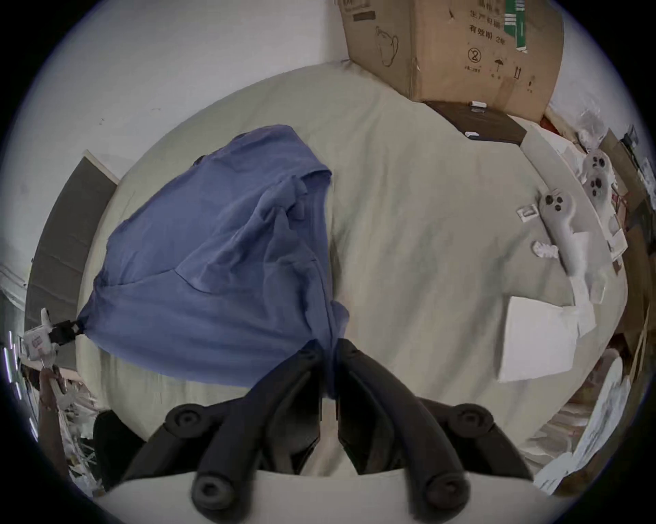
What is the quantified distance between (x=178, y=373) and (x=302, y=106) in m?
0.521

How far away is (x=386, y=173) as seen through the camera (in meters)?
0.216

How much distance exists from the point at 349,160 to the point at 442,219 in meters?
0.140

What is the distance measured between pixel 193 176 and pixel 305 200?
24.8 centimetres

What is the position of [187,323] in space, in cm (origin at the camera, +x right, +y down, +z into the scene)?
(-16.2, 7.0, 17.9)

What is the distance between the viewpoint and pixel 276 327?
16.1 centimetres

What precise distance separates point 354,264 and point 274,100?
1.676 feet

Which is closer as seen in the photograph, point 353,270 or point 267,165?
point 353,270

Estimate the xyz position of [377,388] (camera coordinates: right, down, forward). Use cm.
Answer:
(1.8, 4.7, 6.1)

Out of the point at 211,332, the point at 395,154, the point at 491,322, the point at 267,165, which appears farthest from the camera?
the point at 267,165

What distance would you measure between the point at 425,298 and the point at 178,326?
270 millimetres

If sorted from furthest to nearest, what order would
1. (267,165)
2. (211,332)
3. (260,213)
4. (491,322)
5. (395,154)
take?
(267,165), (395,154), (260,213), (211,332), (491,322)

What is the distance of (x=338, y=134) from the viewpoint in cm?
26.3

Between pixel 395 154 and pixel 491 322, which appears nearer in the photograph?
pixel 491 322

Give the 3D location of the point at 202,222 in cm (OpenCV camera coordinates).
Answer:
(-17.8, -5.7, 23.6)

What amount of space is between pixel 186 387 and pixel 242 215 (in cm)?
22.6

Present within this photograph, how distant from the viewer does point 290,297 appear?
0.170 metres

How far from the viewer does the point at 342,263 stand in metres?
0.184

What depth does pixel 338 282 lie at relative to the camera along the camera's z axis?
0.584 feet

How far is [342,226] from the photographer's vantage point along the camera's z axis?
199mm

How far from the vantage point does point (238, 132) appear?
33.8 cm

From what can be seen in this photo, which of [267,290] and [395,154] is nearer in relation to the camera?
[267,290]

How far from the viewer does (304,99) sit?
0.351m
